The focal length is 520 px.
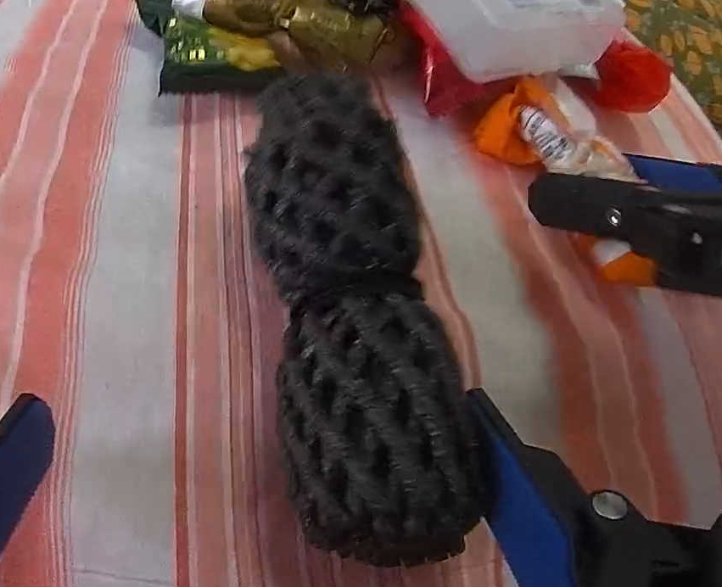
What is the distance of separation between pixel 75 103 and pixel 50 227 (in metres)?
0.063

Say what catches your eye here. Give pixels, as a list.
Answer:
- net [357,339]

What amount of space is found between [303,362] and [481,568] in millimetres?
76

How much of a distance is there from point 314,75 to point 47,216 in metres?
0.094

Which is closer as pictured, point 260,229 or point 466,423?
point 466,423

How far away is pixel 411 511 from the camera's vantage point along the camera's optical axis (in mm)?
91

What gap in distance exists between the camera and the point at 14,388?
112 mm

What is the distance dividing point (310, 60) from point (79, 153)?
98 mm

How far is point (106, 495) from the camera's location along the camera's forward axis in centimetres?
10.7

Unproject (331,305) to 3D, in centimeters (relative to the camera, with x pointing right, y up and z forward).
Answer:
(-0.7, -0.3, 11.5)

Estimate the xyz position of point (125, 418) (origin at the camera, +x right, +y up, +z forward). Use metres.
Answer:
(-0.058, -0.032, 0.118)

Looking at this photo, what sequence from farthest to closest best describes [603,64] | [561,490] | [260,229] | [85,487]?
[603,64] > [260,229] > [85,487] > [561,490]

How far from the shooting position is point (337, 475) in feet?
0.313

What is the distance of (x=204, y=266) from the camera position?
0.148 metres

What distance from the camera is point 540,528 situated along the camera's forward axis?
8.0 centimetres

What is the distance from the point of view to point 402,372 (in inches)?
4.01

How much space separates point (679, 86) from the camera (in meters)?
0.343

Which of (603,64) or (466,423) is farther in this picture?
(603,64)
